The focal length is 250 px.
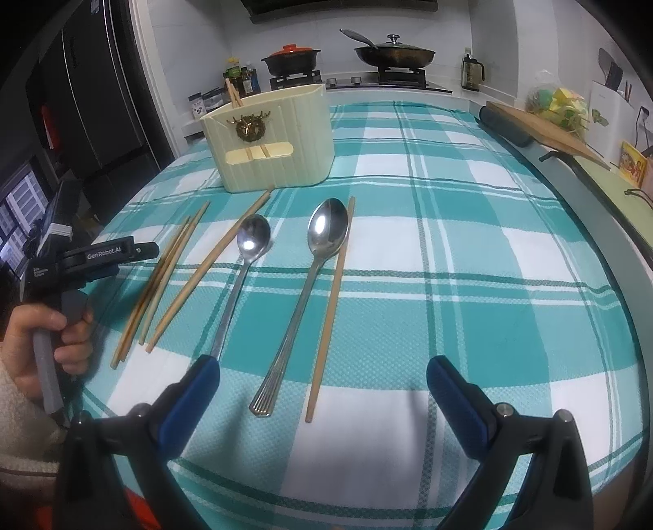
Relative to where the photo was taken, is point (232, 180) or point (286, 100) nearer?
point (286, 100)

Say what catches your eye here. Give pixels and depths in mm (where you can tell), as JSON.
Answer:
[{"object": "pan", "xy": [392, 53]}, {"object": "red-lidded pot", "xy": [292, 59]}, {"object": "cream utensil holder", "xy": [274, 143], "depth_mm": 272}, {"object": "cutting board", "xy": [543, 131]}, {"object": "single chopstick", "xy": [333, 302], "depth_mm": 192}]

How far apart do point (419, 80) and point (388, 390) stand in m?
1.041

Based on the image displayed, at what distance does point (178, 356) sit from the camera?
0.174 metres

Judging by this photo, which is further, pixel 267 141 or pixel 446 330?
pixel 267 141

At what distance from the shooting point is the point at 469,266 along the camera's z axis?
194 mm

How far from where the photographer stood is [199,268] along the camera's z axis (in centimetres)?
23.1

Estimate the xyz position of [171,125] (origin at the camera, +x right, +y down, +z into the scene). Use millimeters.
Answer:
(-568, -591, 680)

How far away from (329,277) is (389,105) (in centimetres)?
69.1

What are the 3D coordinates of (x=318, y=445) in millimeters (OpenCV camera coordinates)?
(-2, 96, 124)

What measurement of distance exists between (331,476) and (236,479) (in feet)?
0.191

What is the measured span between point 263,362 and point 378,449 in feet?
0.316

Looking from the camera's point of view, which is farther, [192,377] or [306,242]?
[306,242]

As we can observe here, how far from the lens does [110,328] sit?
0.665 ft

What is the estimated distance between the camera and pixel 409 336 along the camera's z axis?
0.538ft

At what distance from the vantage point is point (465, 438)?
6.4cm

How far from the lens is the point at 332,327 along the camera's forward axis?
7.00 inches

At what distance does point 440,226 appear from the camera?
23.2 centimetres
